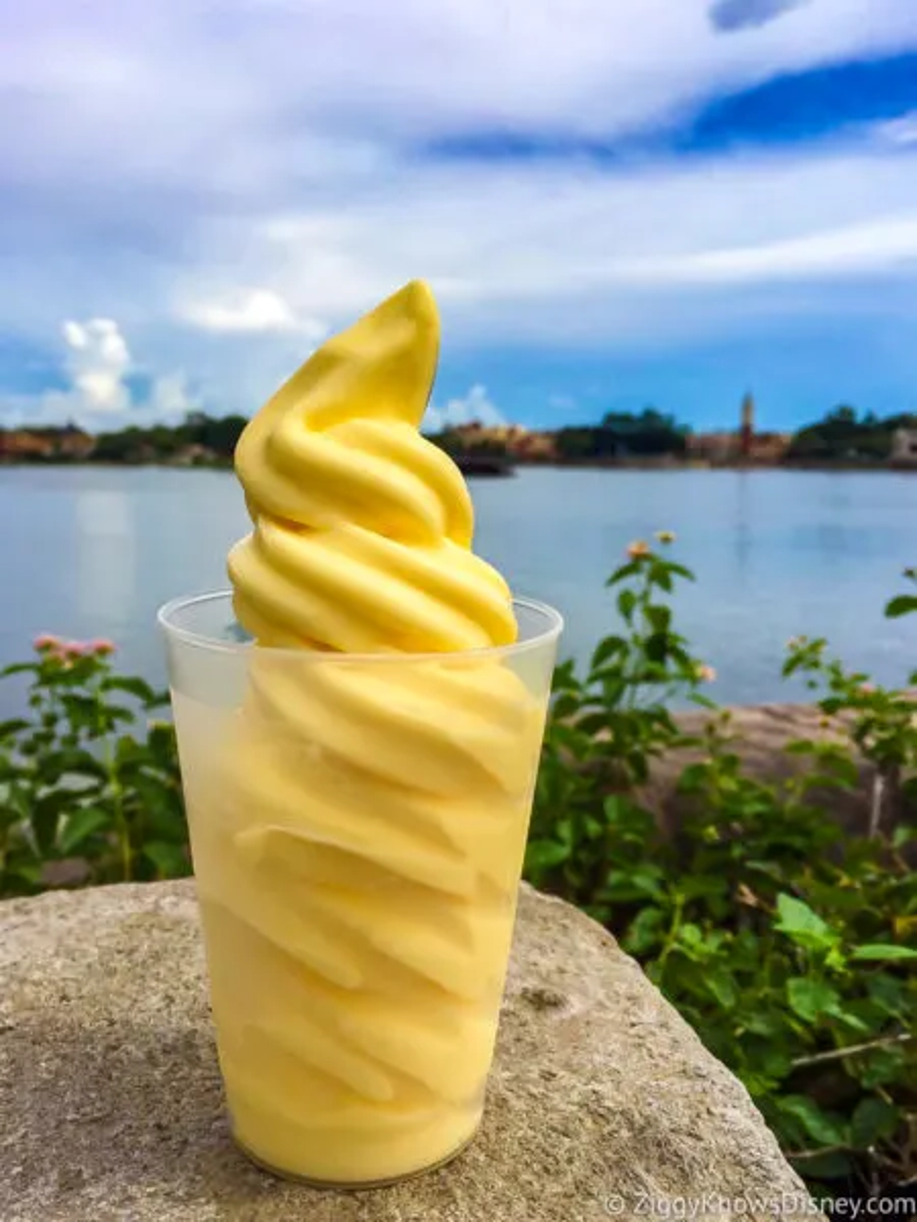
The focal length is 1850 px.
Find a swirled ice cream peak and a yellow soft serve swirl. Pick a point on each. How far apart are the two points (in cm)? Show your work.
Swirled ice cream peak: at (363, 506), depth ≈ 38.9 cm
Yellow soft serve swirl: at (363, 779), depth ≈ 37.4 cm
Offset in the image plane ≈ 5.6 cm
Depth offset = 38.9 - 37.4 = 1.5 cm
Distance = √(offset in the image plane² + depth offset²) = √(5.6² + 1.5²) = 5.8 cm
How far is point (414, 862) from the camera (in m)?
0.38
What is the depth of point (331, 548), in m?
0.39
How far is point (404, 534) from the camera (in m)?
0.39
